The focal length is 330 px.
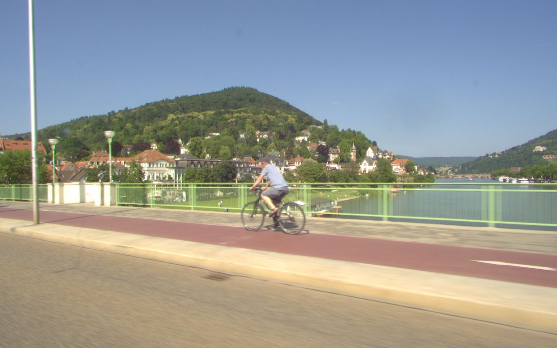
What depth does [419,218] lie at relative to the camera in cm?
882

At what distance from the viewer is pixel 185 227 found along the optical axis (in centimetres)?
876

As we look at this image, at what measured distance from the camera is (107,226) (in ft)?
29.8

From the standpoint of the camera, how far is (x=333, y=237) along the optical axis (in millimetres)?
7177

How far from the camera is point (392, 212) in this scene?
9129mm

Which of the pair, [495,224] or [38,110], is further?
[38,110]

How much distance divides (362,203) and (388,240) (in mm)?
2857

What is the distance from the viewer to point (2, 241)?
323 inches

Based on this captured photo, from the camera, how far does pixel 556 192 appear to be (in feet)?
24.4

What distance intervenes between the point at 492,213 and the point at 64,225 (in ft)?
37.8

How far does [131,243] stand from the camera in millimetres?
6963

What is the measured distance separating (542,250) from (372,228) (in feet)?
11.0

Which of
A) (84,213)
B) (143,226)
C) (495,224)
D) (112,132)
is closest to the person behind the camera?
(495,224)

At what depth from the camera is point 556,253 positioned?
5.68 metres

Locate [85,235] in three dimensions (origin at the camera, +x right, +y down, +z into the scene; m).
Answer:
(-4.77, 1.46, 7.90)

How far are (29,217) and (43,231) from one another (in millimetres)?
4121

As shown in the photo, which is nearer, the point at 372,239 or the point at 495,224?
the point at 372,239

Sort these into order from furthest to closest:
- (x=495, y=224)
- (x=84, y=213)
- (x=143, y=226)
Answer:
(x=84, y=213), (x=143, y=226), (x=495, y=224)

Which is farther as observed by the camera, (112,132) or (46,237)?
(112,132)

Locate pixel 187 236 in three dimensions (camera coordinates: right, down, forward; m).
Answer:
(-2.10, 1.39, 7.47)

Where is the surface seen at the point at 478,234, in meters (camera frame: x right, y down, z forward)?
(4.44, 1.30, 7.39)

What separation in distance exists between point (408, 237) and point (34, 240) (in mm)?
9189

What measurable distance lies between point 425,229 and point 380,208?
156 centimetres
